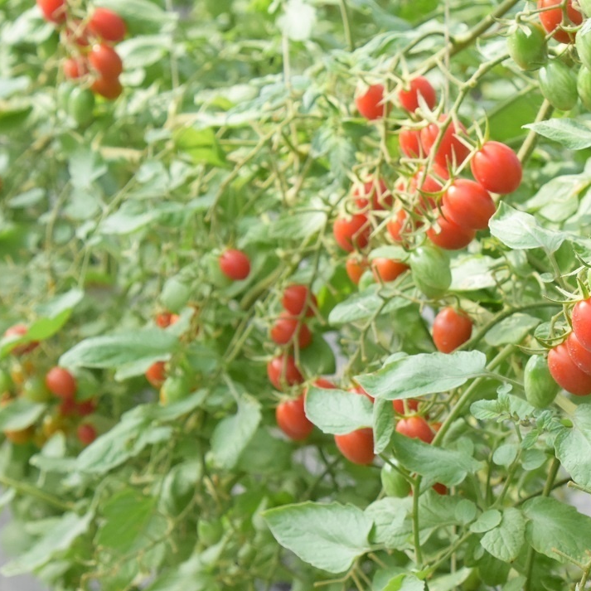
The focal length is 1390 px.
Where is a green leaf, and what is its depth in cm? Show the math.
Position in the image: (423, 375)
Edges: (359, 385), (486, 362)
Apparent size = √((486 - 359)² + (385 - 362)²) = 129 px
Real size ≈ 8.2 cm
Distance from the camera = focal length × real size / apparent size = 1390 × 8.2 / 129 = 88.4 cm
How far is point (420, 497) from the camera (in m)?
0.99
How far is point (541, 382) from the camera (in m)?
0.89
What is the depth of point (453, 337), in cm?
103.4
